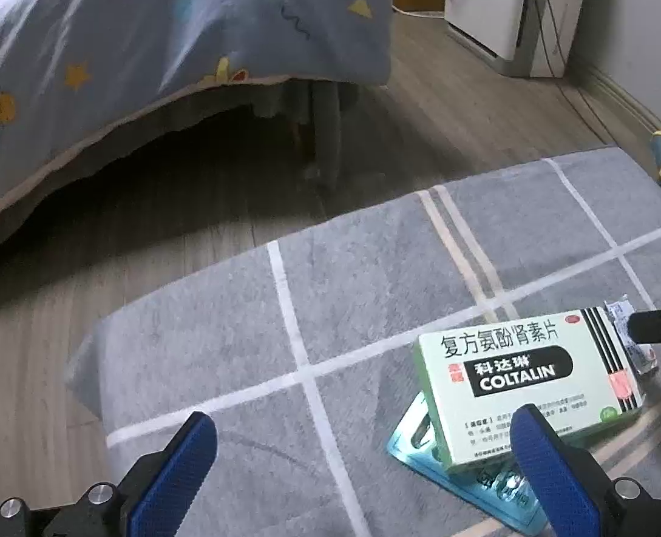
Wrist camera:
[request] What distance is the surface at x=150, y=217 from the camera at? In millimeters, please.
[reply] approx. 639 mm
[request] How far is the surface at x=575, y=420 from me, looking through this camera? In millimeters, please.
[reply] approx. 145 mm
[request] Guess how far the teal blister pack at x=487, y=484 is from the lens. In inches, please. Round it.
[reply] approx. 6 in
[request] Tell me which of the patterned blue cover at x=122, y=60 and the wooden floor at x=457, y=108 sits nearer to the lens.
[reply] the patterned blue cover
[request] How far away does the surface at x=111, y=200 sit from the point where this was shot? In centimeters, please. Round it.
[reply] approx. 69 cm
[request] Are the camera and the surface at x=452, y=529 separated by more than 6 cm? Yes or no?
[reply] yes
